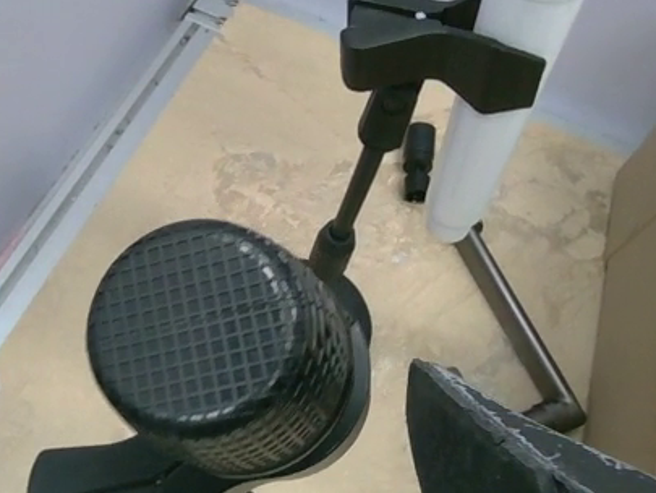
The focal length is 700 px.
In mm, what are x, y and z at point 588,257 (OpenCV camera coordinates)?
(223, 10, 635)

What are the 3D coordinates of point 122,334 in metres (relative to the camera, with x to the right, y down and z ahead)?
(-0.032, 0.014, 0.105)

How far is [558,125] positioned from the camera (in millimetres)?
706

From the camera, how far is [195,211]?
58.3 centimetres

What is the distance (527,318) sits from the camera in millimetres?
567

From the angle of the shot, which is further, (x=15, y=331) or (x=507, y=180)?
(x=507, y=180)

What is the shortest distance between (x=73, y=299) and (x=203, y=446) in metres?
0.457

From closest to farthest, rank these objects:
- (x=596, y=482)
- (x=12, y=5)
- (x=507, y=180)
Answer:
(x=596, y=482)
(x=12, y=5)
(x=507, y=180)

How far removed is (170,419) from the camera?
10.0 centimetres

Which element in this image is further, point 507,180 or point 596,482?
point 507,180

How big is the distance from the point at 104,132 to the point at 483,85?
442 millimetres

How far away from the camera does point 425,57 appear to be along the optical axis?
0.929 feet

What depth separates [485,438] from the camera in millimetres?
105

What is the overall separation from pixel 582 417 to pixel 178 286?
1.607 feet

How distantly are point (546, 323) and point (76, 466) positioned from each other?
486mm

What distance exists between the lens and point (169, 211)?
0.578 m

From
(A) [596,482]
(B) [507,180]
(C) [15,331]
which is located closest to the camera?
(A) [596,482]

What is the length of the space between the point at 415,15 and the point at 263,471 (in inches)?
8.16

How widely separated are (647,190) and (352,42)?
395mm

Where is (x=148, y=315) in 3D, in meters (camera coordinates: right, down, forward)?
(-0.028, 0.011, 0.106)

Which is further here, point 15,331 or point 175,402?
point 15,331

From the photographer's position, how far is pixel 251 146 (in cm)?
62.6

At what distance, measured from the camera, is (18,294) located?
525 millimetres
